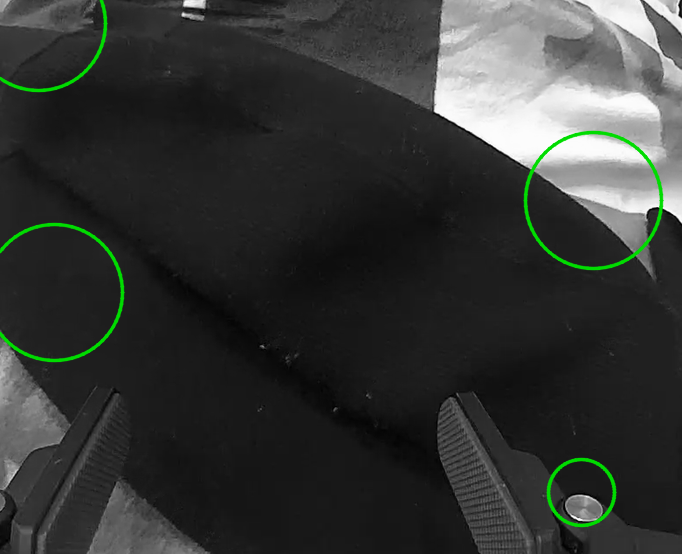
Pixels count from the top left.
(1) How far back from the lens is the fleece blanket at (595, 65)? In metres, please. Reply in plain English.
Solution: That's 0.266 metres.
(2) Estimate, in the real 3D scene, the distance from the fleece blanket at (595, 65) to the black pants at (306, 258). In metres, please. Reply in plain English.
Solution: About 0.227 metres apart.
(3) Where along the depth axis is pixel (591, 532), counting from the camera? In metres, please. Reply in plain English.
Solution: About 0.070 metres from the camera.
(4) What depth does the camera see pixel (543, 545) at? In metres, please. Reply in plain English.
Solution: I'd say 0.070 metres.
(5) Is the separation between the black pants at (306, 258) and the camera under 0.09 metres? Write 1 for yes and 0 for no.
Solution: 0
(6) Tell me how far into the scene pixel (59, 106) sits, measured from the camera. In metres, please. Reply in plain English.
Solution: That's 0.151 metres.
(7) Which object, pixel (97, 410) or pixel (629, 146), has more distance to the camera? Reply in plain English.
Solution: Pixel (629, 146), by depth.
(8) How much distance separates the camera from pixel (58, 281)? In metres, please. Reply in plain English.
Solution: That's 0.144 metres.
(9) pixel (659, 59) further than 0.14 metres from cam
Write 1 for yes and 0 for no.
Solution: 1
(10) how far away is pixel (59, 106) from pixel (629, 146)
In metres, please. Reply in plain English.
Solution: I get 0.284 metres.
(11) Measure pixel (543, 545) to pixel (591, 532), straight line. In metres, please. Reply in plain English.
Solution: approx 0.008 metres
